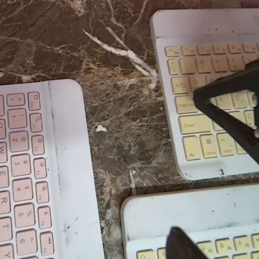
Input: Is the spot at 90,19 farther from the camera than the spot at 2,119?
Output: yes
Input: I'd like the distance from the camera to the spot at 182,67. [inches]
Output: about 10.0 inches
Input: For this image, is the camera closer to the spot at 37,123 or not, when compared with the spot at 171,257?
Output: no
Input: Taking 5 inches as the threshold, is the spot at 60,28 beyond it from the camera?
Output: yes
